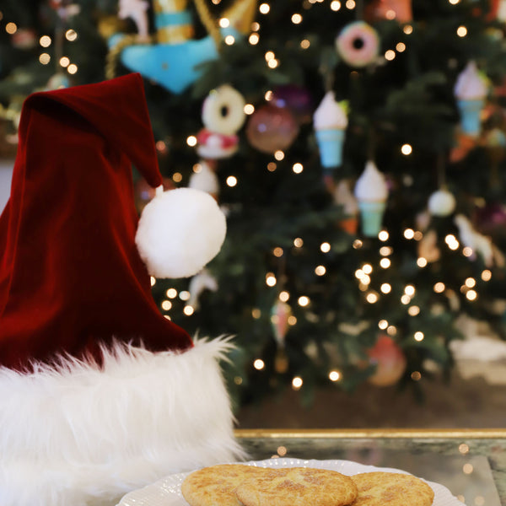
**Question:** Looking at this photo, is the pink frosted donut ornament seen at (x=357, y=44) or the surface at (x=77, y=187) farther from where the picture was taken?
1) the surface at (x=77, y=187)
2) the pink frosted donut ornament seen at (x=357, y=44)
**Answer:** 2)

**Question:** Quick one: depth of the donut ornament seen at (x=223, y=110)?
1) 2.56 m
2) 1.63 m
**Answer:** 2)

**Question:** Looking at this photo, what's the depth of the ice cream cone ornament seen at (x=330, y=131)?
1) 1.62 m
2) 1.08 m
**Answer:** 1)

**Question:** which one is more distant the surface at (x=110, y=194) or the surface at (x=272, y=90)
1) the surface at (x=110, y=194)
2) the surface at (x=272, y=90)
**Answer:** 2)

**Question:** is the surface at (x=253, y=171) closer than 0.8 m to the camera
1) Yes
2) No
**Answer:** 2)

